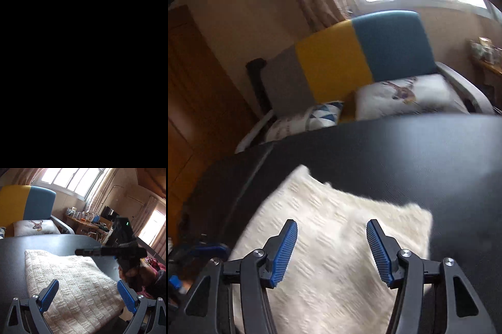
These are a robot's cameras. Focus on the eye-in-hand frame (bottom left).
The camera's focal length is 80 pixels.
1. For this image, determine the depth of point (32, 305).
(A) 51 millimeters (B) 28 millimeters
A
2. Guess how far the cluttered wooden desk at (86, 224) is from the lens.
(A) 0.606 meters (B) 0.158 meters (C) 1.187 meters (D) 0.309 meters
C
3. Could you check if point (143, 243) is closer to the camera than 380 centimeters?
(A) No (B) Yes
B
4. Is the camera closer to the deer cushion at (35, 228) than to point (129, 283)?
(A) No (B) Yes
A
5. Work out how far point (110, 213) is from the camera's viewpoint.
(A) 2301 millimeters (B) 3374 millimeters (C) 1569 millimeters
A
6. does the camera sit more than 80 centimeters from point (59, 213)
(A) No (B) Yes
B
